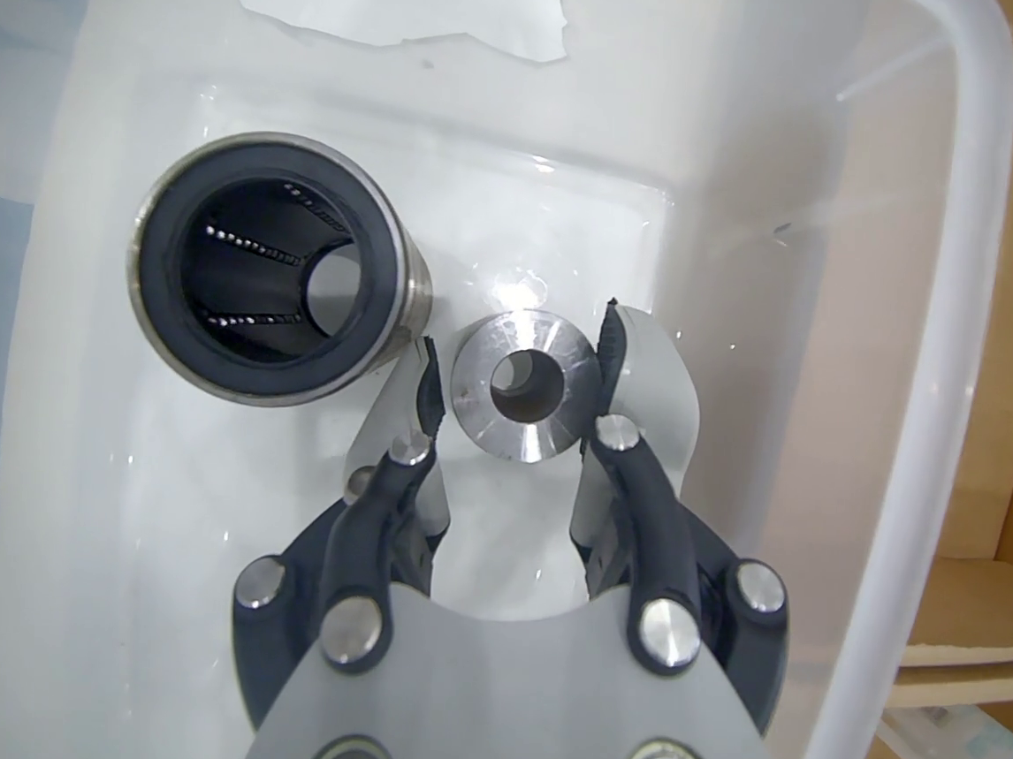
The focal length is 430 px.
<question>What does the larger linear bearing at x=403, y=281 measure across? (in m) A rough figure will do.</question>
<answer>~0.05 metres</answer>
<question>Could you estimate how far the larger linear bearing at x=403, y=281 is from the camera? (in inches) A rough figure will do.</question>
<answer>~3 inches</answer>
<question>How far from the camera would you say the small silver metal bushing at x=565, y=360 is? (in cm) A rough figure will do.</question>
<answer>~10 centimetres</answer>
